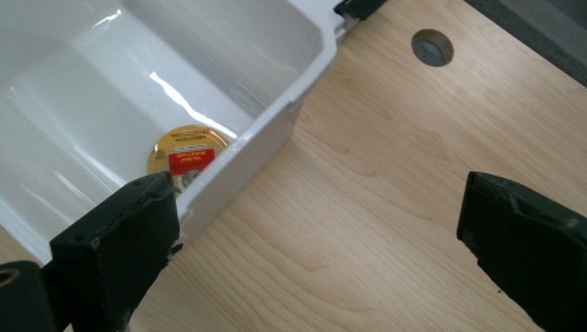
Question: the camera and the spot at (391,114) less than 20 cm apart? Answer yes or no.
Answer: No.

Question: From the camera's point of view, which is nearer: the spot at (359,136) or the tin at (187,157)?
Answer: The tin at (187,157).

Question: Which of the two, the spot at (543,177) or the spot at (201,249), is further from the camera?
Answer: The spot at (543,177).

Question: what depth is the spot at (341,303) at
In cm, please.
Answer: About 24.6 cm.

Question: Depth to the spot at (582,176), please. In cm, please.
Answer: About 30.5 cm.

